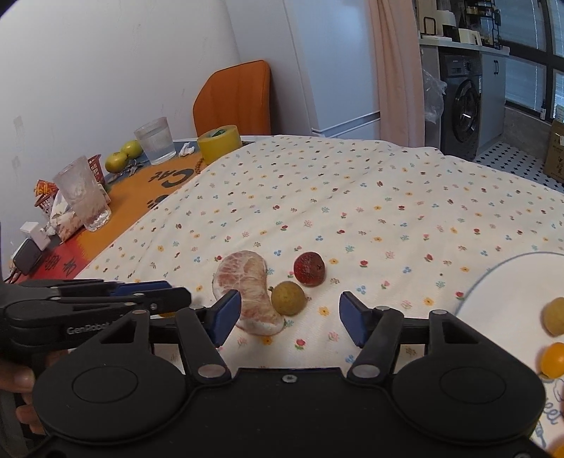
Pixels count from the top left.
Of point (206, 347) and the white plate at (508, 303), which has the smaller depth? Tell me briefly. Looking at point (206, 347) and the white plate at (508, 303), the camera sits closer to point (206, 347).
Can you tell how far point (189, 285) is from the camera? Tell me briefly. The camera sees point (189, 285) at a depth of 23.5 centimeters.
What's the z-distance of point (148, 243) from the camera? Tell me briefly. Along the camera's viewing axis, point (148, 243) is 30.1 centimeters out.
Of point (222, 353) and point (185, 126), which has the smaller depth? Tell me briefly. Checking point (222, 353) against point (185, 126), the one with less depth is point (222, 353).
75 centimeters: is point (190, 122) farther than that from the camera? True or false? true
